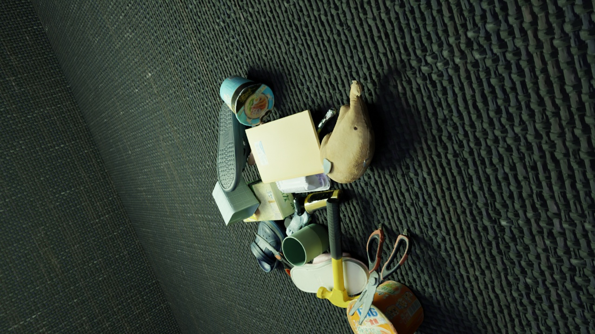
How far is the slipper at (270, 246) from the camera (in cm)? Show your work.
Edges: (268, 220), (267, 272)
Physical span across the view ≈ 16.2 cm
Apparent span = √((268 − 267)² + (272 − 220)²) = 52 px
Focal length ≈ 430 px
Depth = focal length × physical span / apparent span = 430 × 16.2 / 52 = 134.0 cm
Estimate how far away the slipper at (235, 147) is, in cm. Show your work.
Edges: (231, 109), (226, 191)
Physical span across the view ≈ 22.9 cm
Apparent span = √((231 − 226)² + (191 − 109)²) = 82 px
Depth = focal length × physical span / apparent span = 430 × 22.9 / 82 = 120.1 cm
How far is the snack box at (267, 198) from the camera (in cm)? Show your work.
Edges: (243, 221), (292, 195)
Physical span across the view ≈ 16.2 cm
Apparent span = √((292 − 243)² + (221 − 195)²) = 55 px
Depth = focal length × physical span / apparent span = 430 × 16.2 / 55 = 126.7 cm
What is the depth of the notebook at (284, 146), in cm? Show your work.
Edges: (254, 160), (318, 140)
Physical span across the view ≈ 15.8 cm
Apparent span = √((318 − 254)² + (160 − 140)²) = 67 px
Depth = focal length × physical span / apparent span = 430 × 15.8 / 67 = 101.4 cm
